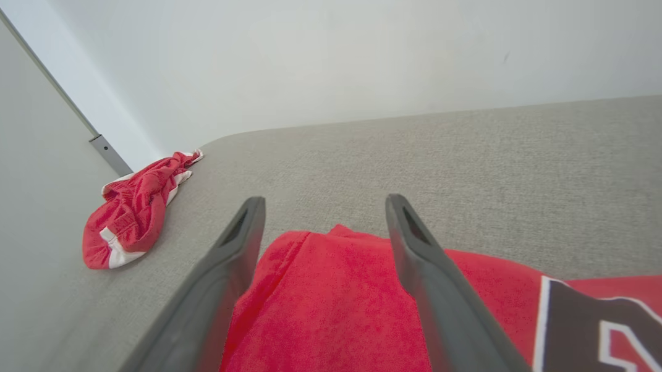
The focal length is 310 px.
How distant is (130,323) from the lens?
25.7 cm

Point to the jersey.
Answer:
(336, 322)

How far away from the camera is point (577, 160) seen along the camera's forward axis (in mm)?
218

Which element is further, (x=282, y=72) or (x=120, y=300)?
(x=282, y=72)

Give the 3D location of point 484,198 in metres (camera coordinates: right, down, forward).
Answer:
(0.112, 0.009, 0.218)

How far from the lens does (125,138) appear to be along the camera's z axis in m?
1.092

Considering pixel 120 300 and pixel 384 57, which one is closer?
pixel 120 300

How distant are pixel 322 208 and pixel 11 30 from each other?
1.148 meters

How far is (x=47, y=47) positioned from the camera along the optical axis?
35.21 inches

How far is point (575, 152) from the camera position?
0.747 feet

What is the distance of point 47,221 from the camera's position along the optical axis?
2.934 feet

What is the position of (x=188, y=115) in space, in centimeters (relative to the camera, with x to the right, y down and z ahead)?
(-42.6, -21.1, 91.6)

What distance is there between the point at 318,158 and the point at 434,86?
0.298 m

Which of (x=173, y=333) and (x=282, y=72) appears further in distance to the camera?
(x=282, y=72)

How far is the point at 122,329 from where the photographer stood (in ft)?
0.835

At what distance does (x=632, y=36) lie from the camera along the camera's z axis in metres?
0.371

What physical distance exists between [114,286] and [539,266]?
377 millimetres

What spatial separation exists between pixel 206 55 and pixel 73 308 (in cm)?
61.5
